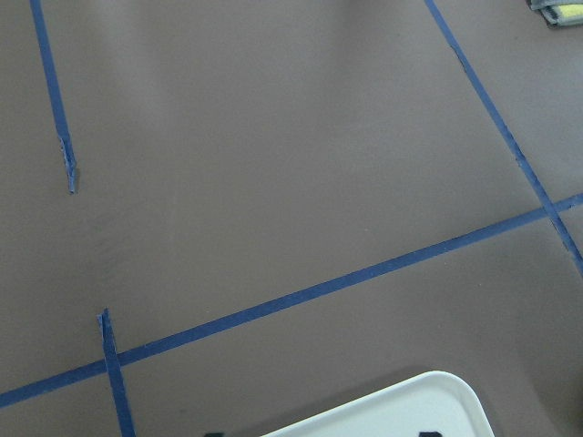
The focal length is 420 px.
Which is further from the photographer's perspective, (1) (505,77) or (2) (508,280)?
(1) (505,77)

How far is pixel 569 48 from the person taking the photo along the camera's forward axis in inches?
18.15

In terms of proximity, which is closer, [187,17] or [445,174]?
[445,174]

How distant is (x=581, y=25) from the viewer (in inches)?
18.65

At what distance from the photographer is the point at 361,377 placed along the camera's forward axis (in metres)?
0.335

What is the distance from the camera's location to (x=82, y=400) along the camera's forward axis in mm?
314

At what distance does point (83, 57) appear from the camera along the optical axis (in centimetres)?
41.0

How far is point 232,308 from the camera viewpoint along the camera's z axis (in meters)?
0.344

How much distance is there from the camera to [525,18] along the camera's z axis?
1.543 feet

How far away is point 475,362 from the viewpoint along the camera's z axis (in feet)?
1.132

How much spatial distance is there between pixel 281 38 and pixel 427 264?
26.8cm

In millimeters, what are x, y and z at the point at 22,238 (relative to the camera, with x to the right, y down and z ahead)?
(-222, 15, 348)

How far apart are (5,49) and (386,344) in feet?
1.465

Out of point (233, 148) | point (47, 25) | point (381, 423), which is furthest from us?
point (47, 25)

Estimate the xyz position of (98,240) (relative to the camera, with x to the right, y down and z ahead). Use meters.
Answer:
(-0.161, 0.017, 0.354)

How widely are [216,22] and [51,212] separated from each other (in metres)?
0.247

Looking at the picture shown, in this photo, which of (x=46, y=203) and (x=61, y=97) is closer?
(x=46, y=203)

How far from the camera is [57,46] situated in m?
0.412

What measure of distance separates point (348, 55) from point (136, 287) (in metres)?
0.304

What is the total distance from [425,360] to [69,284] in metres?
0.293

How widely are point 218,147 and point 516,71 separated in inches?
12.67

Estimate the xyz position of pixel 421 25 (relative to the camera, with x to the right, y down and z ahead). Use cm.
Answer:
(13.9, -21.0, 45.6)

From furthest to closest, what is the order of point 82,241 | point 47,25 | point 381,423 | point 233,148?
point 47,25 > point 233,148 > point 82,241 > point 381,423
